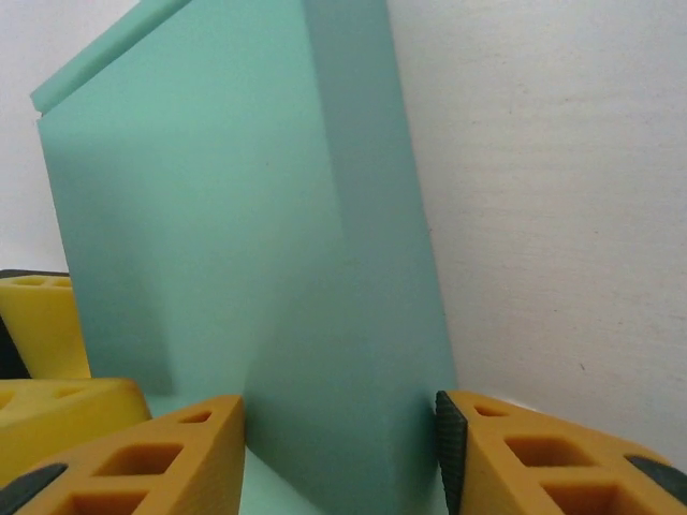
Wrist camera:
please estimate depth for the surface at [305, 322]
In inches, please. 3.1 inches
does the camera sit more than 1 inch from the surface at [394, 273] Yep
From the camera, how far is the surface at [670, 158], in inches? 3.0 inches
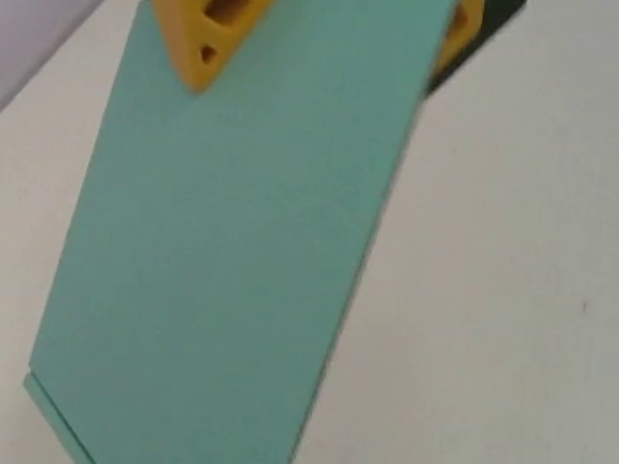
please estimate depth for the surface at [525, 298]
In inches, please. 14.4 inches
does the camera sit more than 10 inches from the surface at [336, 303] Nope
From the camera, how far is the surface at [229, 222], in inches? 6.3 inches
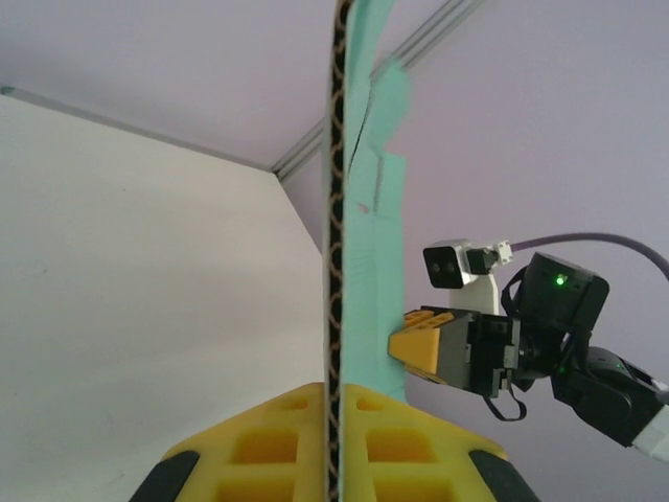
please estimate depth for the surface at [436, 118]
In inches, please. 29.2 inches
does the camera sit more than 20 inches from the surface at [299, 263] Yep
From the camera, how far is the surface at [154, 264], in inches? 18.7 inches
